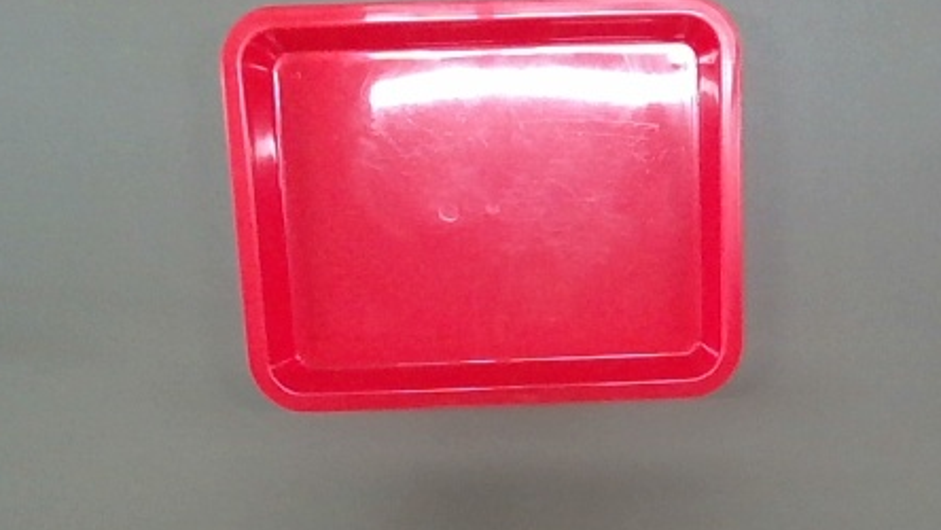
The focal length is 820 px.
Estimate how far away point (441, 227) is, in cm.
56.2
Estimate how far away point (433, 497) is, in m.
0.59
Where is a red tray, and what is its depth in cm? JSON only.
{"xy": [488, 191], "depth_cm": 55.9}
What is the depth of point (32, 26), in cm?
53.7
